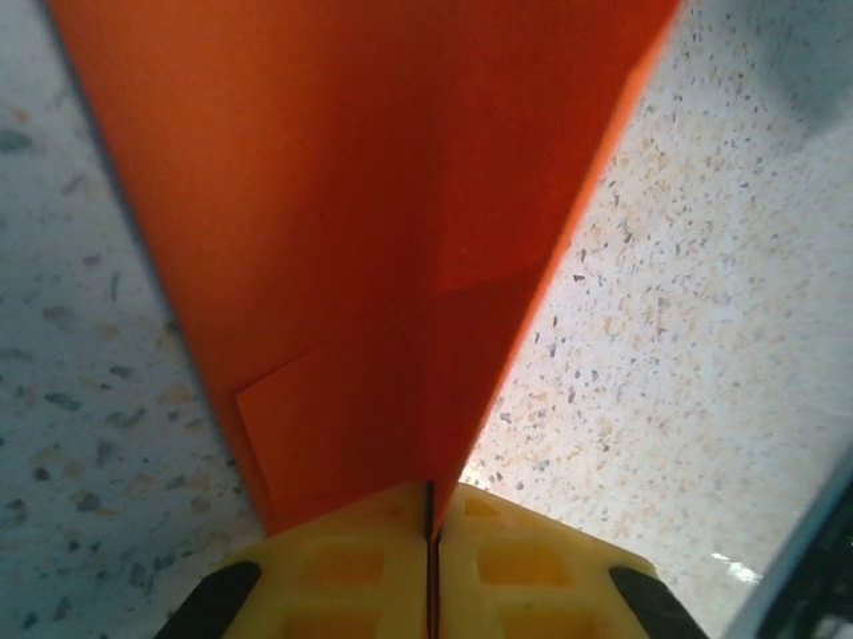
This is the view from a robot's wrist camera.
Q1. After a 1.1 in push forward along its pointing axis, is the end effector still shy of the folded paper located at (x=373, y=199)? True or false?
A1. False

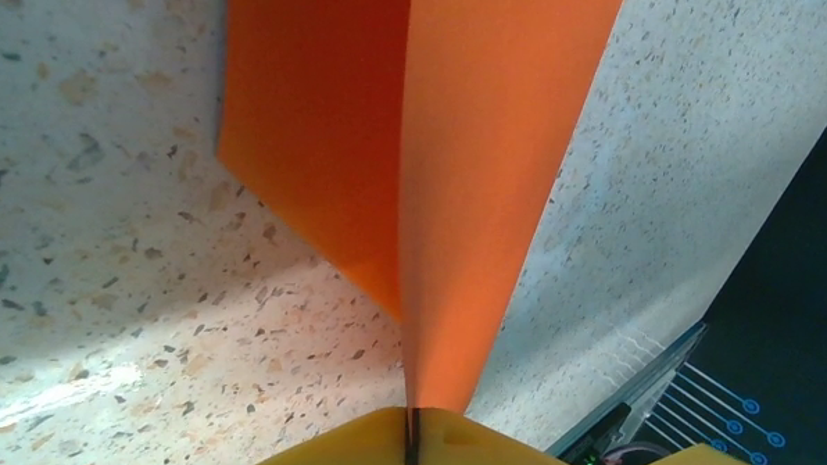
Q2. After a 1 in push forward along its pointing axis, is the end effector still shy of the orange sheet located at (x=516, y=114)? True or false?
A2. True

